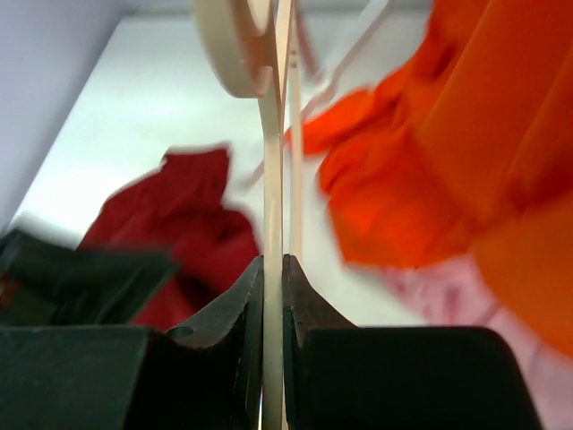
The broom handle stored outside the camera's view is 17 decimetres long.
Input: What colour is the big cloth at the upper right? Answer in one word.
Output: Orange
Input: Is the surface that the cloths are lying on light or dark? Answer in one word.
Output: Light
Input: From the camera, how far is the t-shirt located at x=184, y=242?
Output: 46.2 cm
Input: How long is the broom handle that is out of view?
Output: The broom handle is 17 decimetres long.
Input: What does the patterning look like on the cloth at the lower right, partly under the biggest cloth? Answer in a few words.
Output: Blurry lighter and darker pink patches
